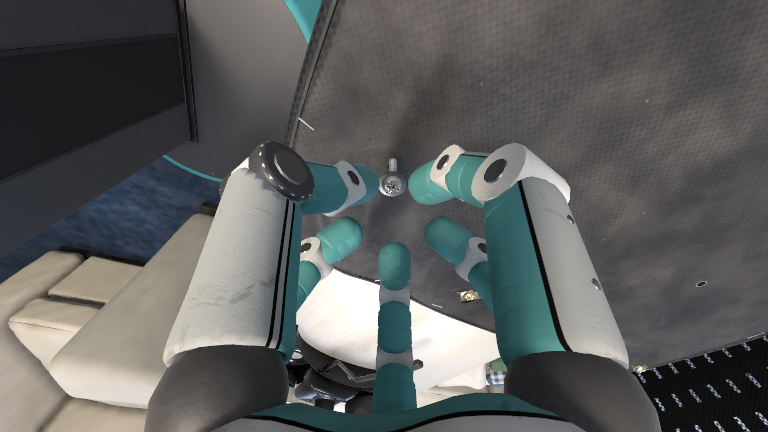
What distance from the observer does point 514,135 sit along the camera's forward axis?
178 millimetres

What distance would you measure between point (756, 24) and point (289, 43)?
2.041ft

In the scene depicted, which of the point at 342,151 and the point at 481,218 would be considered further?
the point at 481,218

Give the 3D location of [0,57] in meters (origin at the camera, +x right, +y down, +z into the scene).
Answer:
(-0.416, -0.172, 0.298)

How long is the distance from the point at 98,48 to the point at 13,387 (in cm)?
158.1

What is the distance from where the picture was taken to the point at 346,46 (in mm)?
152

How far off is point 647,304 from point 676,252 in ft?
0.245

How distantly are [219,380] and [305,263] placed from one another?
0.090 metres

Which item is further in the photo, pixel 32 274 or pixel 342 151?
pixel 32 274

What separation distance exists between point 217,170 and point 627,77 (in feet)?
2.722

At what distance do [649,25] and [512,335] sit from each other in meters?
0.192

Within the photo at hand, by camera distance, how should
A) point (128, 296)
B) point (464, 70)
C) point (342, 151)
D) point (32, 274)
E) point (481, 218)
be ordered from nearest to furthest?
point (464, 70) → point (342, 151) → point (481, 218) → point (128, 296) → point (32, 274)

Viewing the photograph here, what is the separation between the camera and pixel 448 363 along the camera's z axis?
49.9 cm

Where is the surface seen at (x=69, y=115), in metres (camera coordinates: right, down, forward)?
(-0.439, -0.140, 0.383)

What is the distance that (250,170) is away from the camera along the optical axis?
0.065 m

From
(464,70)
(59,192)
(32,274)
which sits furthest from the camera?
(32,274)

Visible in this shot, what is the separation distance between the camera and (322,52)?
6.05 inches

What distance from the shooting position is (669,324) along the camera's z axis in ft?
0.977

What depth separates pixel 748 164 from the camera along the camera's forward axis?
0.186 meters

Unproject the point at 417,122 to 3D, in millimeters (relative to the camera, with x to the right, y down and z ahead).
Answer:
(21, -60, 175)

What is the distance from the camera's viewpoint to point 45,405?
1.269m

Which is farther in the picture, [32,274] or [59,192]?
[32,274]

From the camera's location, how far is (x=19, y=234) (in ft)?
1.188
